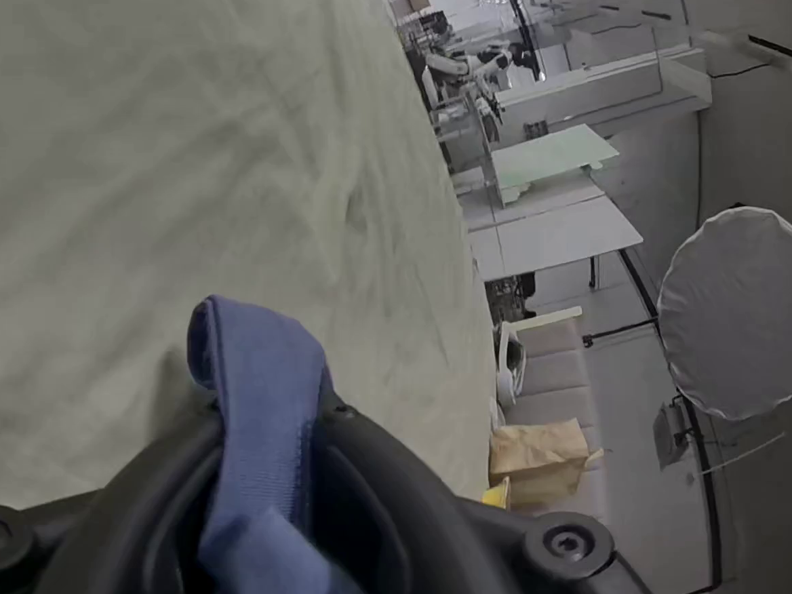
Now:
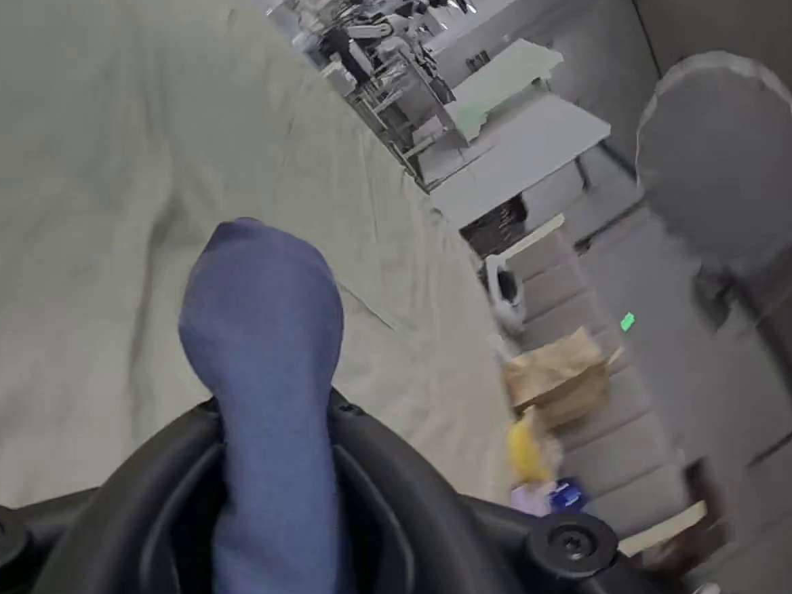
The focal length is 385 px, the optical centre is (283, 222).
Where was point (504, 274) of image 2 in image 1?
[513, 344]
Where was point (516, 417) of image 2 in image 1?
[490, 483]
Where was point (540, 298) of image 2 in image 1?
[538, 377]
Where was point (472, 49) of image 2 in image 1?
[534, 115]
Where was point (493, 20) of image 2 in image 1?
[561, 94]
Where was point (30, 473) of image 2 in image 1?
hidden
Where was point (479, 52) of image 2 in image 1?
[539, 121]
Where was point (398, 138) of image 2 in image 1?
hidden
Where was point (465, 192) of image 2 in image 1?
[489, 251]
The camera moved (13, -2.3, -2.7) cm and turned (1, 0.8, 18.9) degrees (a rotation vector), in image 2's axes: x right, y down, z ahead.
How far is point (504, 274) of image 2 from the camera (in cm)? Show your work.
In image 1: (513, 344)
Lens distortion: too large to triangulate
Estimated depth ≈ 119.6 cm
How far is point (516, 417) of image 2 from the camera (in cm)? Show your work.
In image 1: (490, 483)
Lens distortion: too large to triangulate
Estimated depth ≈ 73.6 cm
